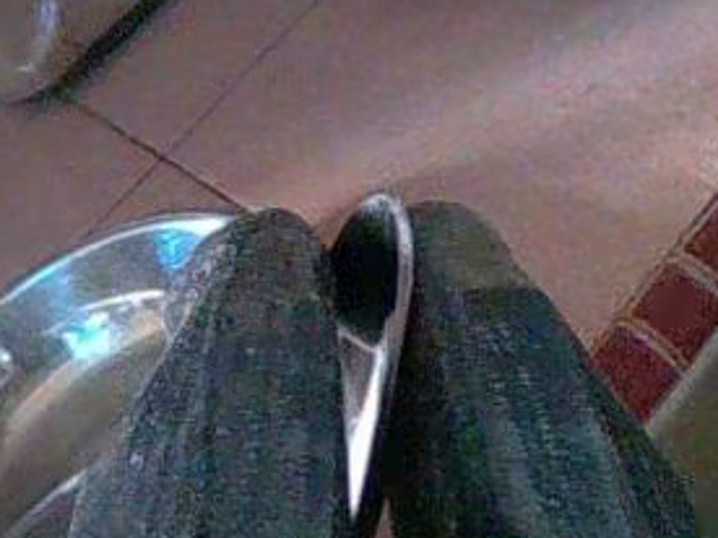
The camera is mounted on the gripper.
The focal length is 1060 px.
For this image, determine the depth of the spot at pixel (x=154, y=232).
0.282 meters
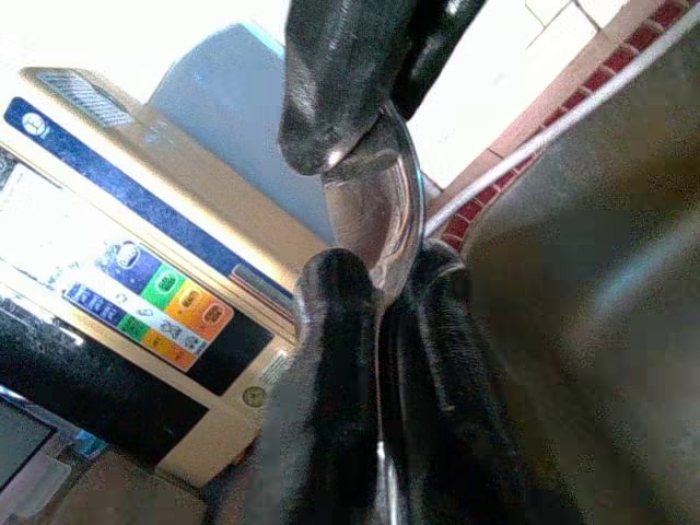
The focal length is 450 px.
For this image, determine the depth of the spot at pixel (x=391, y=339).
0.077 meters
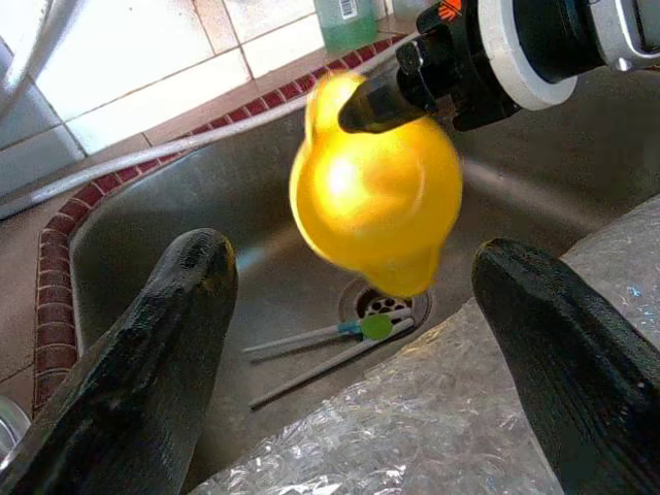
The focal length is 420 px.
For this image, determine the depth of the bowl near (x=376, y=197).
0.263 meters
